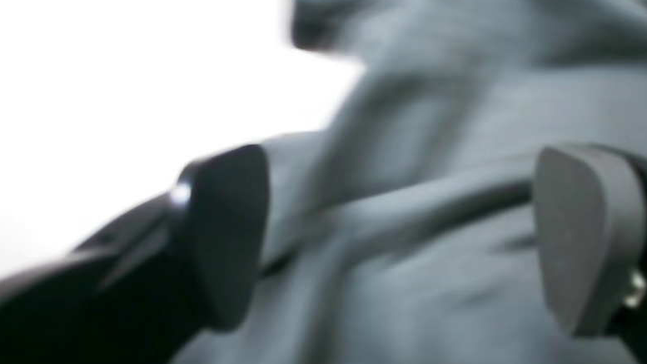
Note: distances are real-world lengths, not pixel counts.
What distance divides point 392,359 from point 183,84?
0.613ft

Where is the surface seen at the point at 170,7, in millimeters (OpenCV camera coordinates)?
(-85, -99, 282)

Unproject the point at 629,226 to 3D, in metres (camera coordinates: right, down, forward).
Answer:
(0.049, 0.007, 0.064)

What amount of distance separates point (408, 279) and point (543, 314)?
0.071 m

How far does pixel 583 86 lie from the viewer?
227mm

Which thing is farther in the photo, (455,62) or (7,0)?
(7,0)

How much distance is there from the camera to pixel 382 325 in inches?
8.97

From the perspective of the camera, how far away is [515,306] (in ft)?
0.708

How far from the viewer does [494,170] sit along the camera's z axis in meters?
0.224

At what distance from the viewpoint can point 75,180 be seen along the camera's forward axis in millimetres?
273

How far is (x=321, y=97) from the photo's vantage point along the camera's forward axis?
0.251 meters

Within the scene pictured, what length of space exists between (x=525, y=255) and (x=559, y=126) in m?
0.071

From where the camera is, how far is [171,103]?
0.885 feet

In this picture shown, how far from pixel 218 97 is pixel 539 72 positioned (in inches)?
6.97

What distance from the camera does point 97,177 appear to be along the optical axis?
0.270 metres

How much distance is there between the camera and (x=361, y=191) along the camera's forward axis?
9.41 inches

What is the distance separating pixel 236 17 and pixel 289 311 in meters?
0.166

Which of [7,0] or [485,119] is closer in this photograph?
[485,119]

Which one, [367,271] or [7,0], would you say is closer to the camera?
[367,271]

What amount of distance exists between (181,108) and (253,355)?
138 mm

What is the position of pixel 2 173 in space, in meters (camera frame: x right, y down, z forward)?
(-0.172, -0.004, 0.282)
